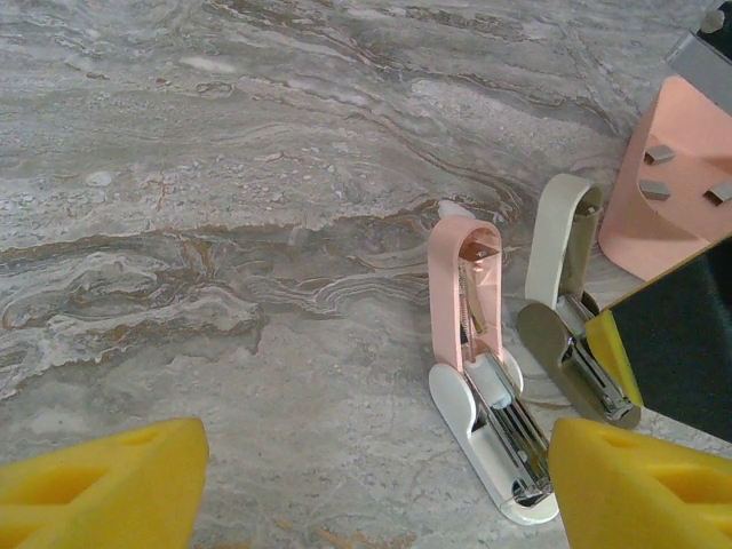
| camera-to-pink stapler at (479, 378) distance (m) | 0.17 |
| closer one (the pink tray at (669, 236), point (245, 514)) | point (245, 514) |
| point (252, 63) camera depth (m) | 0.29 |
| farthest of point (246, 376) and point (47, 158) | point (47, 158) |
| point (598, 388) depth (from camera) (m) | 0.19 |
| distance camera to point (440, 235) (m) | 0.15 |
